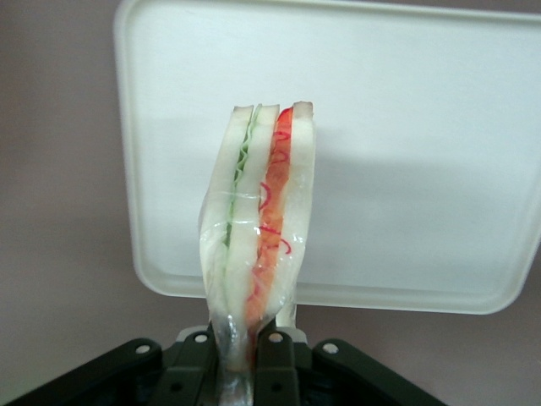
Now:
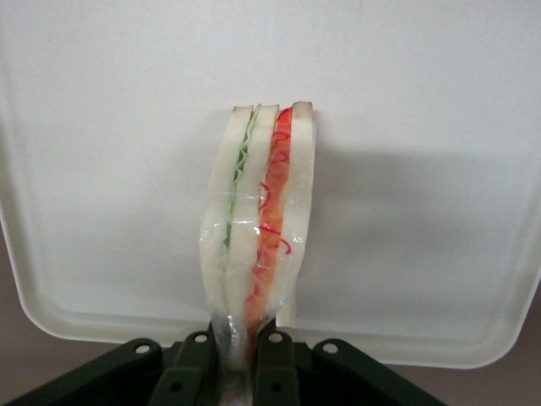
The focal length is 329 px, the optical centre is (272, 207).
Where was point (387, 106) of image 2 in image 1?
[430, 113]
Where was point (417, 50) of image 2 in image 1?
[454, 74]
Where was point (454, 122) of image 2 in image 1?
[478, 125]
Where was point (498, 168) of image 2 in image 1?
[508, 160]
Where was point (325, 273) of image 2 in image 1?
[376, 240]
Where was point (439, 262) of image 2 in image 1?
[463, 231]
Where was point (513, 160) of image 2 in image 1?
[519, 153]
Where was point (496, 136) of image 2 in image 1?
[508, 136]
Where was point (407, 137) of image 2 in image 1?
[443, 136]
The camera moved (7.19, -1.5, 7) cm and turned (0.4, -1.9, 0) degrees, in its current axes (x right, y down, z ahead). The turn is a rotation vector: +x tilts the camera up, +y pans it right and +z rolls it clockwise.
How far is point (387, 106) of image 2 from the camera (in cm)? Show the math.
Same point in image 1: (430, 113)
Lens distortion: small
Without the rotation = (430, 113) rotated by (-0.4, 1.9, 0) degrees = (443, 114)
Parallax in x = 443 - 387 = 56 px
Pixels from centre = 443 - 272 = 171 px
Depth = (focal length * move right - pixels from centre * move ahead) / parallax = (329 * 7.19 - 171 * 7) / 56 = (2365.51 - 1197) / 56 = 1168.51 / 56 = 20.9 cm
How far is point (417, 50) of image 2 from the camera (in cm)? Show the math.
Same point in image 1: (454, 74)
Lens distortion: small
Without the rotation = (454, 74) rotated by (-0.4, 1.9, 0) degrees = (468, 74)
Parallax in x = 468 - 417 = 51 px
Pixels from centre = 468 - 272 = 196 px
Depth = (focal length * move right - pixels from centre * move ahead) / parallax = (329 * 7.19 - 196 * 7) / 51 = (2365.51 - 1372) / 51 = 993.51 / 51 = 19.5 cm
